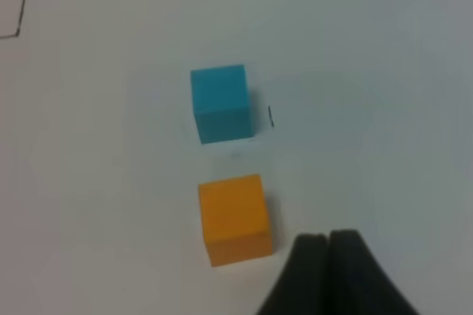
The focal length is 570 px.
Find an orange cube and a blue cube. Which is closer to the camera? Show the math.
Orange cube: at (236, 224), depth ≈ 34.7 cm
Blue cube: at (219, 88), depth ≈ 41.1 cm
Compare the depths: 34.7 < 41.1
Closer to the camera: orange cube
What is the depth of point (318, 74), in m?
0.472
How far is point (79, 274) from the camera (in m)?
0.369
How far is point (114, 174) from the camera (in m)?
0.414
